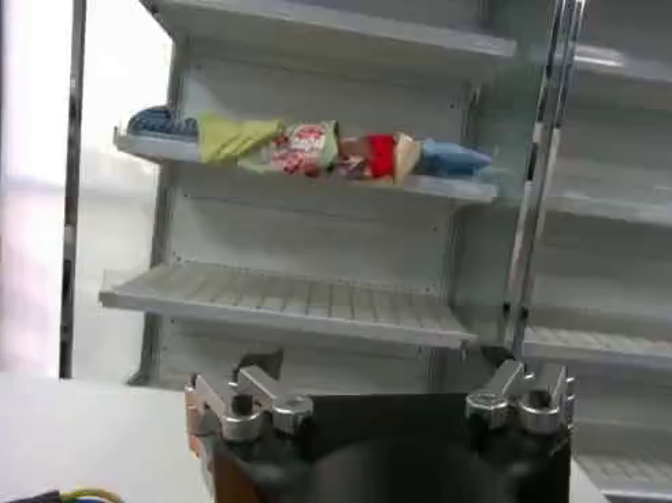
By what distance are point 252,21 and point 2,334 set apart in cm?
149.6

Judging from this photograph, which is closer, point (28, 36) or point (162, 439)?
point (162, 439)

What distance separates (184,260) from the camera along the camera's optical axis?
1447 mm

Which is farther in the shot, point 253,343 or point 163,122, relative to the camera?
point 253,343

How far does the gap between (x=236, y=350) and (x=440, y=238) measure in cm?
72.9

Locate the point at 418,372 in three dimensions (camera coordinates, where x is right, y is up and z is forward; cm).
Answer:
(26.4, -38.7, 142.7)

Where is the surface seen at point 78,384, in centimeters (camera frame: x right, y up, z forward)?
(-28.7, -14.9, 52.0)

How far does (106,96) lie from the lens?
1.61m

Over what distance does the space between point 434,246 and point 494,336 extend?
0.47m

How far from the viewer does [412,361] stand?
56.07 inches

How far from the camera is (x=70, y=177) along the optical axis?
0.95m

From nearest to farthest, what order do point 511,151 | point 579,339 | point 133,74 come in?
point 511,151, point 579,339, point 133,74

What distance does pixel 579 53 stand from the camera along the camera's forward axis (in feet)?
3.12

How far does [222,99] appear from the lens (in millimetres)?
1402

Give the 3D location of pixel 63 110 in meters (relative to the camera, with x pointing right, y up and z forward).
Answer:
(-0.936, 0.487, 1.624)

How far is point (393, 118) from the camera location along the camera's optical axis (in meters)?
1.39

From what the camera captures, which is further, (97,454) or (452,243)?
(452,243)

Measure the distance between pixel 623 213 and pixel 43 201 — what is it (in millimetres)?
1834

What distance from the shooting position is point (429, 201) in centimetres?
139.8

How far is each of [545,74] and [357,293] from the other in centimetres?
74.6

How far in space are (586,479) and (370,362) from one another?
100.7 centimetres

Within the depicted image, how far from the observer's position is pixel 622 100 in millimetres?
1204

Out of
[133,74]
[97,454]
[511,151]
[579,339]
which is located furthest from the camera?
[133,74]
